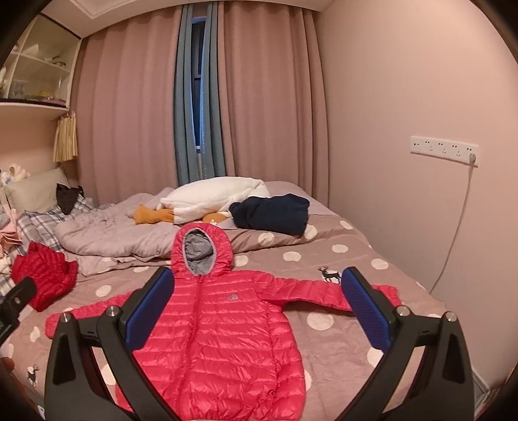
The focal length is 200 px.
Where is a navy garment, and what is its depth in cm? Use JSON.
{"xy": [277, 214], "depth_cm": 80.1}
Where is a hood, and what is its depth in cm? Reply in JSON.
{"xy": [202, 247], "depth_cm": 67.4}
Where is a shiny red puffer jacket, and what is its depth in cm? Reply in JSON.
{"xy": [220, 354], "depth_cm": 30.2}
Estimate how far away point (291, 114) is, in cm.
141.8
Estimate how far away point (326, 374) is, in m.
0.274
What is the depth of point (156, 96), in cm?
120.4
